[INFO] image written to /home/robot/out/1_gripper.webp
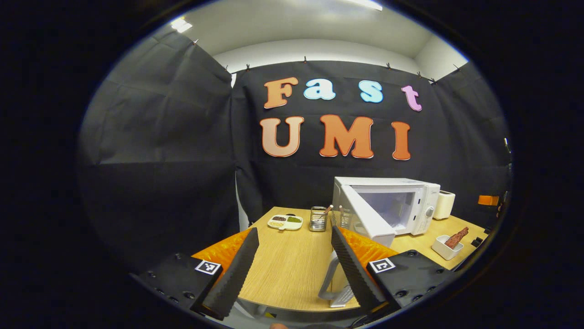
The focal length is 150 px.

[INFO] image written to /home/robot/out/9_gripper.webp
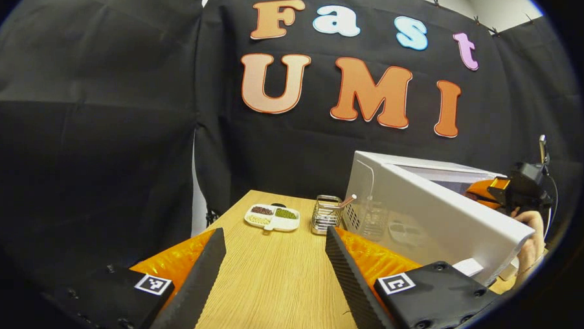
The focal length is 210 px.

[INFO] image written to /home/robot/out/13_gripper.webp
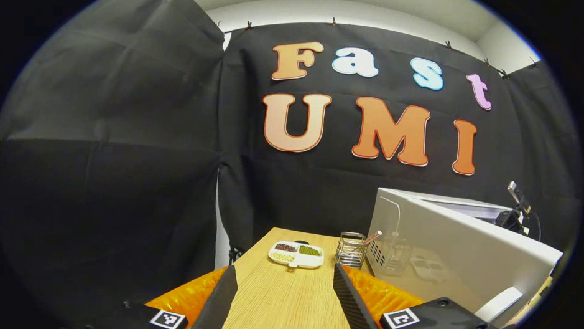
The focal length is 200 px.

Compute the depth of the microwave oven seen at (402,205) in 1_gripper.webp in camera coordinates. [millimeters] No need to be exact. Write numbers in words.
Four hundred fifty-one millimetres.
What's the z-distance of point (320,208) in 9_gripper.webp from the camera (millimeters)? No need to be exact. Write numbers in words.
Six hundred millimetres.
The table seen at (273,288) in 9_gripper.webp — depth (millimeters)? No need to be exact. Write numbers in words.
Two hundred ninety-seven millimetres.
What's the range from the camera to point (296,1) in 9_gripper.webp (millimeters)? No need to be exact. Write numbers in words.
Seven hundred ninety-two millimetres.
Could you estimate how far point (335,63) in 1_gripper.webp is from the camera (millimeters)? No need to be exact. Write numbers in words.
Nine hundred thirty-one millimetres.
